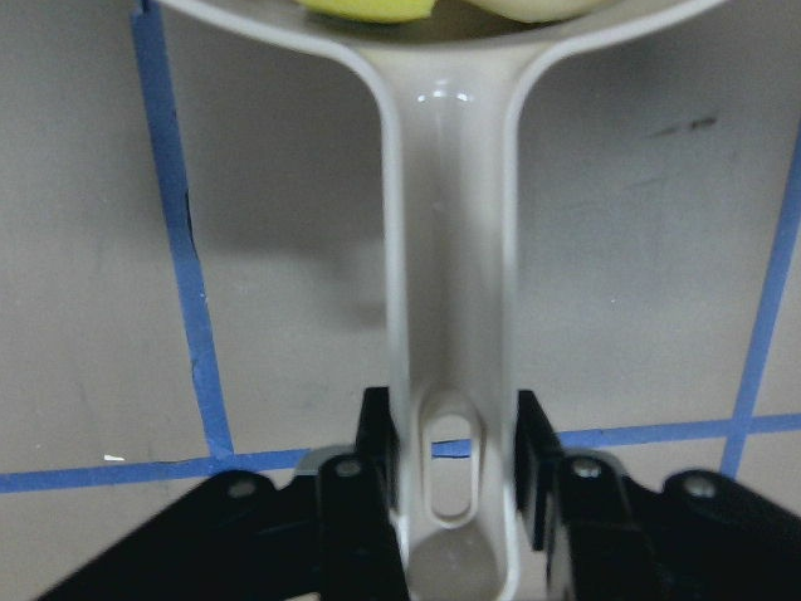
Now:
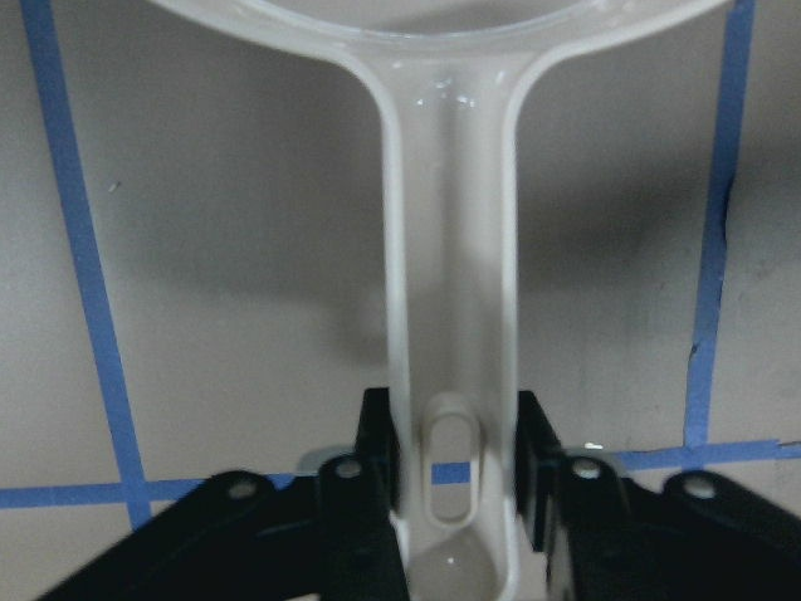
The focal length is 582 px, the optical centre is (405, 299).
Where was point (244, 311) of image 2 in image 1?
out of view
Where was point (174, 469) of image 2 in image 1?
out of view
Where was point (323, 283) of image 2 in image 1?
out of view
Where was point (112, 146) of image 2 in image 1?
out of view
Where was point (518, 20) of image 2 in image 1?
out of view
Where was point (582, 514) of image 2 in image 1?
on the gripper
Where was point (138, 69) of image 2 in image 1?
out of view
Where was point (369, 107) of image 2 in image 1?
out of view
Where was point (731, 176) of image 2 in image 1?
[181, 190]
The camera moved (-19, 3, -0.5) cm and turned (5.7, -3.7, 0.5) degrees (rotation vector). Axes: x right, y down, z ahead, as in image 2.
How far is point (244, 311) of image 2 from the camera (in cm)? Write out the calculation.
Same point in image 1: out of view, so can't triangulate
Depth: about 22.3 cm
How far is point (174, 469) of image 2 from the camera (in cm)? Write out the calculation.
Same point in image 1: out of view, so can't triangulate
Depth: about 23.4 cm
